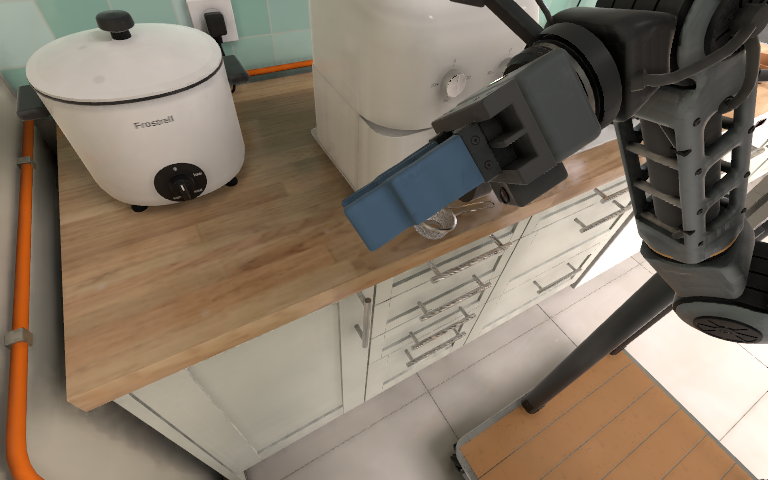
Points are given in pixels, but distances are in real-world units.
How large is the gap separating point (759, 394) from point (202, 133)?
2.058 m

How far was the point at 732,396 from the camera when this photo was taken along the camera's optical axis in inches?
55.18

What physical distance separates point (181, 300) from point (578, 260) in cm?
124.8

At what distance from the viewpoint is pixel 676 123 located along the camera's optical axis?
0.243m

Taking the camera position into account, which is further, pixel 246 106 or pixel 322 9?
pixel 246 106

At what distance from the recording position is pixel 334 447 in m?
1.196

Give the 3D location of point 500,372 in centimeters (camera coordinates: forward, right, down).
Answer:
(139.9, 44.2, 50.3)

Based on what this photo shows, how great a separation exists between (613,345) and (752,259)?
471 mm

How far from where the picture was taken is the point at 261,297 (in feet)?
1.644

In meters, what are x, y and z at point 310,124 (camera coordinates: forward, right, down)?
(0.784, -0.156, -0.246)

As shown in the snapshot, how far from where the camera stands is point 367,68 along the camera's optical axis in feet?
1.469

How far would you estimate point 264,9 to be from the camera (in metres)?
0.793

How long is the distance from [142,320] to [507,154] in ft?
1.583

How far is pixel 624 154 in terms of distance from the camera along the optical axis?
32.0 cm

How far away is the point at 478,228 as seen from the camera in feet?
2.044

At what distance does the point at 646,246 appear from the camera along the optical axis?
0.400m

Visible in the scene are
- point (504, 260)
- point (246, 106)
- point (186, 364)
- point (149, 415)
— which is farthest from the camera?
point (504, 260)

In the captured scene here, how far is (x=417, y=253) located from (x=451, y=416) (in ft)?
3.088

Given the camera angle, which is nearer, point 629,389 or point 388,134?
point 388,134

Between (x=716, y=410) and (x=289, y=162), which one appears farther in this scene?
(x=716, y=410)

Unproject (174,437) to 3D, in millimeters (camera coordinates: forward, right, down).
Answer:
(670, -380, 359)

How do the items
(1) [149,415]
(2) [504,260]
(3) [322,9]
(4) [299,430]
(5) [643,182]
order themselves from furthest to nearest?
(4) [299,430], (2) [504,260], (1) [149,415], (3) [322,9], (5) [643,182]

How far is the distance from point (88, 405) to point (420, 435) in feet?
3.424
